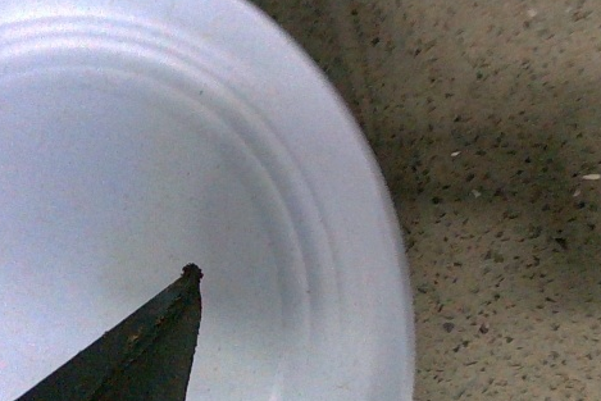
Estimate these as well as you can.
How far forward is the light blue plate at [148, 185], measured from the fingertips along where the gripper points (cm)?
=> 5.2 centimeters
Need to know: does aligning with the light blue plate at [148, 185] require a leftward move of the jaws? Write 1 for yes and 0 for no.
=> 1
